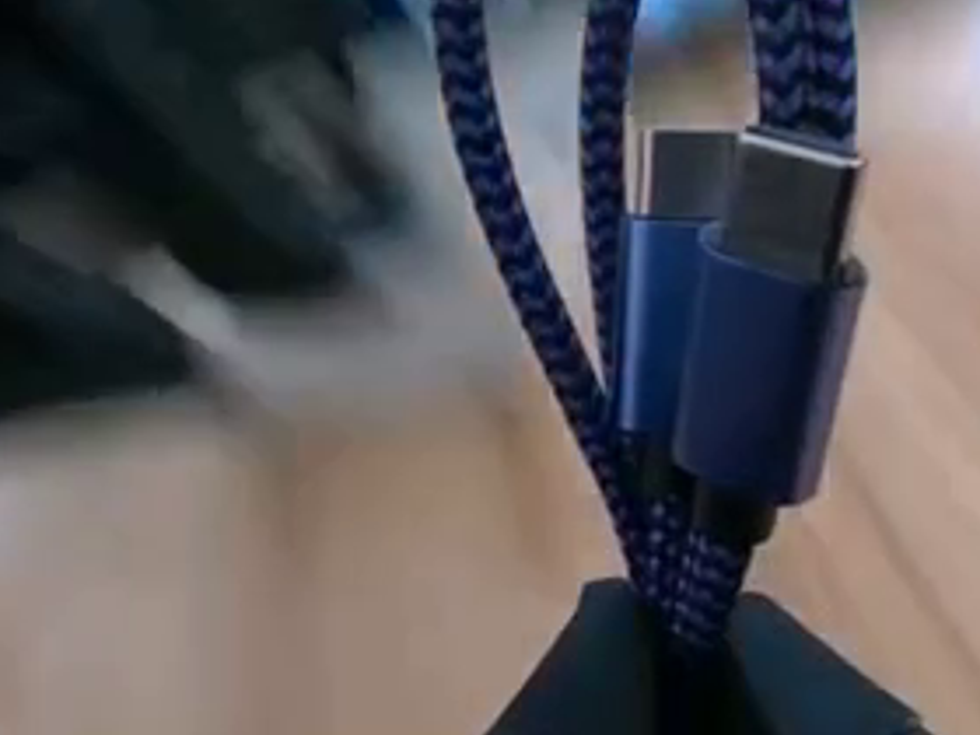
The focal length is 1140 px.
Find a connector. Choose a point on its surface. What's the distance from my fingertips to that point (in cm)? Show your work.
Where the fingertips would meet: at (680, 626), depth: about 10.9 cm
Connector: at (782, 281), depth: about 7.7 cm
Forward = object depth - fingertip depth = 7.7 - 10.9 = -3.2 cm
Right of the fingertips: about 0.4 cm
Down from the fingertips: about -2.9 cm
Total distance = sqrt(forward^2 + right^2 + down^2) = sqrt((-3.2)^2 + 0.4^2 + (-2.9)^2) = 4.3 cm
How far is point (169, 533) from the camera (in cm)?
40.1
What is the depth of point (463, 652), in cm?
30.2
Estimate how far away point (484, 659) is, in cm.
29.7
